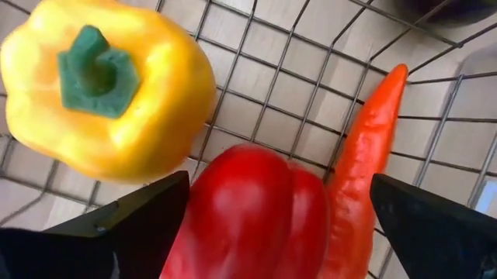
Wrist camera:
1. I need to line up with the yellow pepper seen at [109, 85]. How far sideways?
6.0 cm left
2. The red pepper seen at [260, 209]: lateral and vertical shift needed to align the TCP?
0.6 cm left, 0.6 cm down
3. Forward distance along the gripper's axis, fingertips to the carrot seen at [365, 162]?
4.1 cm
